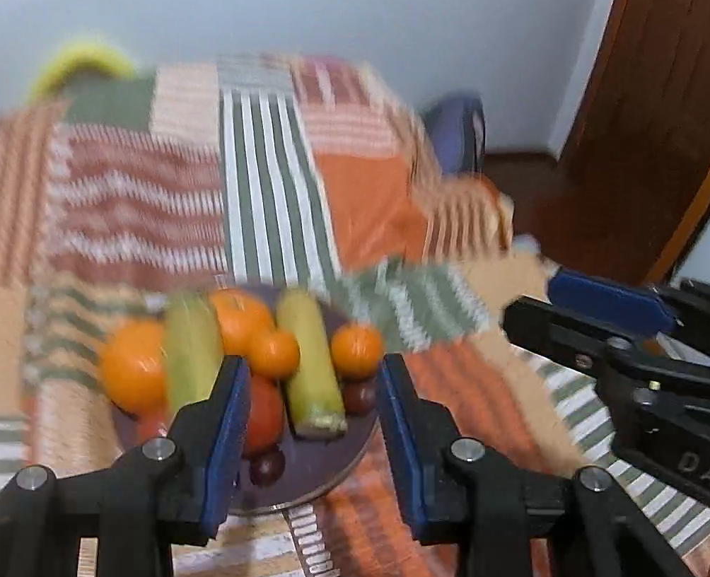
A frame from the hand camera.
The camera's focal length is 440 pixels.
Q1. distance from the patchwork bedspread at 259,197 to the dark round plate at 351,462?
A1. 28.1 cm

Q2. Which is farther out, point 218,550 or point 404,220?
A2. Point 404,220

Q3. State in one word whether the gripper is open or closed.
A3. Open

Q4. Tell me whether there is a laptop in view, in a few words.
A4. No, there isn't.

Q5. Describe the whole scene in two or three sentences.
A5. A dark round plate holding orange fruits, long pale green items and some reddish round ones sits on a patchwork cloth with stripes and patterns in orange, green, white and brown. Black gripper fingers with blue pads reach in from the bottom, and another black and blue device part is at the right. Behind are a pale wall, a curved yellow-green object and a brown wooden door or panel.

